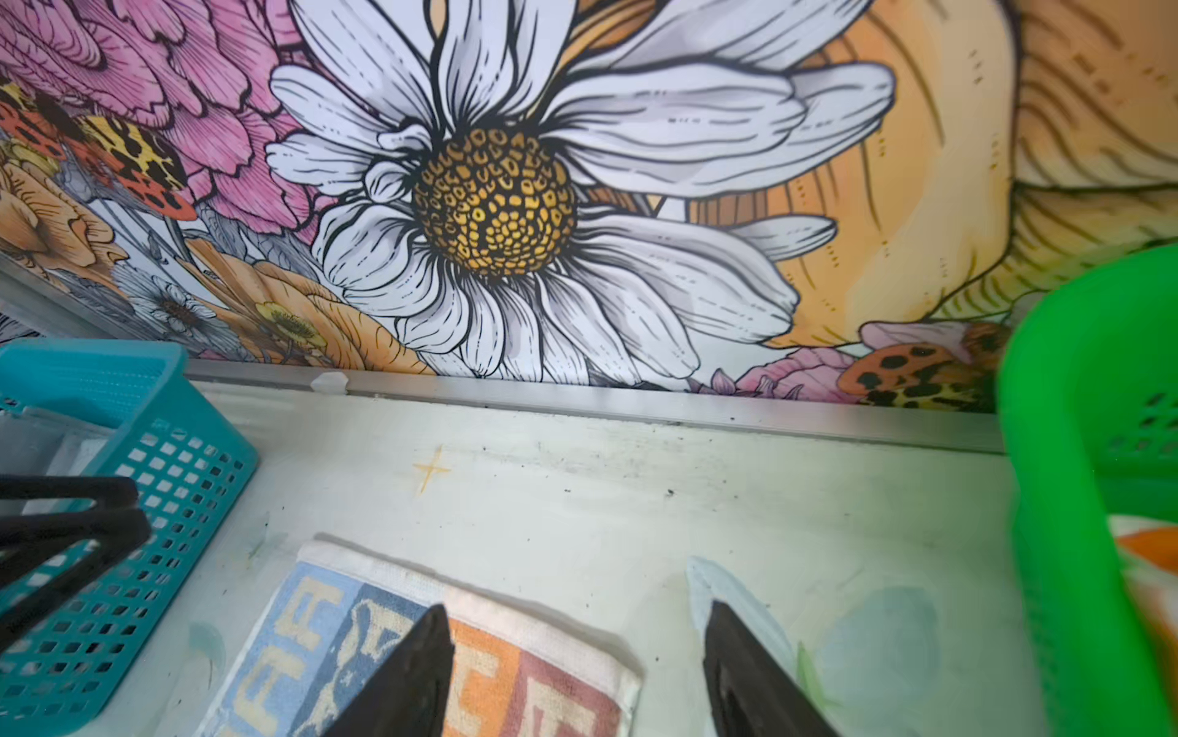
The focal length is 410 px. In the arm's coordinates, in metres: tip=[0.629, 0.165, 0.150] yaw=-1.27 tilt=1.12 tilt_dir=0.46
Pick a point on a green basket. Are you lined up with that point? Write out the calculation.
Green basket: pixel (1061, 416)
Going straight down, the gripper lands at: (659, 669)
Gap right in the picture ≈ 0.138 m
Gap up in the picture ≈ 0.050 m
Picture right, in the arm's axes = (cos(yaw), sin(yaw)) = (cos(-1.27), sin(-1.27)) = (0.296, -0.955)
Picture up, in the arm's axes = (-sin(yaw), cos(yaw)) = (0.955, 0.296)
Move = gap right × picture right + gap up × picture up = 0.138 × (0.296, -0.955) + 0.050 × (0.955, 0.296) = (0.089, -0.117) m
New position = tip + move = (0.629, 0.165) + (0.089, -0.117) = (0.718, 0.048) m
Length of the move = √(0.089² + (-0.117)²) = 0.147 m
Lined up (within 0.02 m)? 0.147 ≥ 0.02, so no
